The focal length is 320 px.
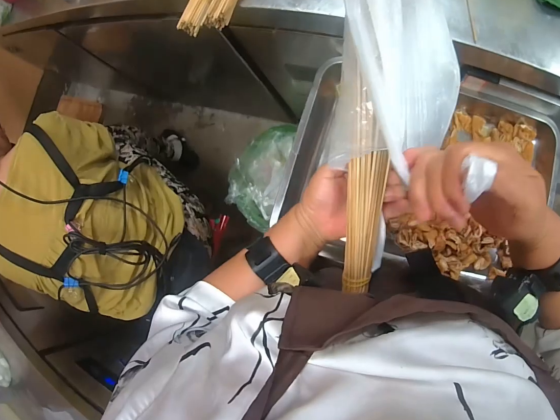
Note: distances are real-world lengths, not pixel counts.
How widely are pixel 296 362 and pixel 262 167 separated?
0.655 m

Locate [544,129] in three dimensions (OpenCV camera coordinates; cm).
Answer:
(39.6, -11.0, 34.1)

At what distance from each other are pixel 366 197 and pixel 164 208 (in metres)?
0.516

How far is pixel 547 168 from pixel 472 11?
0.848ft

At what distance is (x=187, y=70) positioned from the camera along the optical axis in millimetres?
1114

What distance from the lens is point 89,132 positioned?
59.9 centimetres

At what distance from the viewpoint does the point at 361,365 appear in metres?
0.174

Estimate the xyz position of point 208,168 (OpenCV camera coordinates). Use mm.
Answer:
(-295, -161, 1262)

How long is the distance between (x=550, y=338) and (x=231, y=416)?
303mm

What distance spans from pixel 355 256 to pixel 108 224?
1.598 feet

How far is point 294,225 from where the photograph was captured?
0.349 meters

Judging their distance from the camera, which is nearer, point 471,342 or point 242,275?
point 471,342

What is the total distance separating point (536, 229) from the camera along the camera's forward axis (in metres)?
0.168

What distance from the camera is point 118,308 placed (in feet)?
2.050

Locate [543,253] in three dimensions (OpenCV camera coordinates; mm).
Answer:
(207, 45, 187)

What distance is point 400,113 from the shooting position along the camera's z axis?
0.225m

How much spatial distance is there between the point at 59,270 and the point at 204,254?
1.207ft

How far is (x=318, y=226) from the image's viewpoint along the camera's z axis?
34.3 centimetres

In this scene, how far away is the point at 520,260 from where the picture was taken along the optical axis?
216 millimetres
